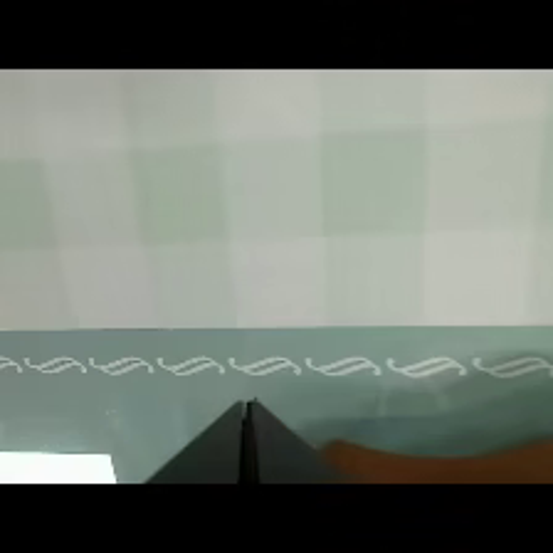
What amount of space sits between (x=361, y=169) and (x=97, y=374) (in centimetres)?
16.7

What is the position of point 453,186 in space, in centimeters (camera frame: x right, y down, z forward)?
(8.5, -4.8, 22.6)

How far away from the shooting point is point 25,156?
257 millimetres

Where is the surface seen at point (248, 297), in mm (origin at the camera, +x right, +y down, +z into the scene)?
(4, -5, 263)

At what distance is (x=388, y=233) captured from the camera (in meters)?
0.238

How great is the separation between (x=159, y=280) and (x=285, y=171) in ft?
0.257

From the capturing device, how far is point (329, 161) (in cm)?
23.2

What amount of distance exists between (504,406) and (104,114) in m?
0.219

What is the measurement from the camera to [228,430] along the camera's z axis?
166mm

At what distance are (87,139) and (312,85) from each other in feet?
0.327

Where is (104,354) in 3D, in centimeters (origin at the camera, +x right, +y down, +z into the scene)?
(-6.9, 2.4, 29.1)

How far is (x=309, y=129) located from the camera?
0.229 metres

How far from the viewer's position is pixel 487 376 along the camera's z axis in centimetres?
25.3

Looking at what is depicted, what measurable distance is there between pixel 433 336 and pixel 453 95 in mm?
101

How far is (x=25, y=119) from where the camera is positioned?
25.0cm

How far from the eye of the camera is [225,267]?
0.259 metres

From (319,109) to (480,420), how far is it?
157 mm

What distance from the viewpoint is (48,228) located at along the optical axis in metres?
0.269
